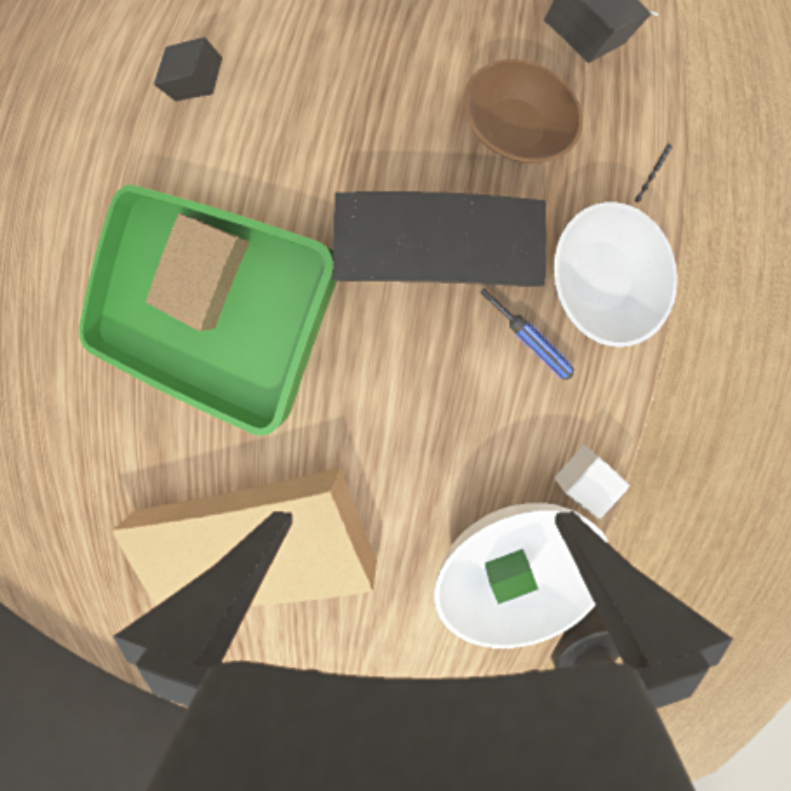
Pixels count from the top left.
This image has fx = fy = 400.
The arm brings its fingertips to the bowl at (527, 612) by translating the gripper 4 inches to the right, 8 inches down and 6 inches forward.
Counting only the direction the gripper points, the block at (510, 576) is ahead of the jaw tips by 6 inches.
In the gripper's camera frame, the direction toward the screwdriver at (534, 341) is up.
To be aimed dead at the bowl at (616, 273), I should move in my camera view up.
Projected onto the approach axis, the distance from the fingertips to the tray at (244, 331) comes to 7 inches.
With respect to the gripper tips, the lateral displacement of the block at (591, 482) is 5 inches to the right.
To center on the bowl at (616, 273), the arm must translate right.
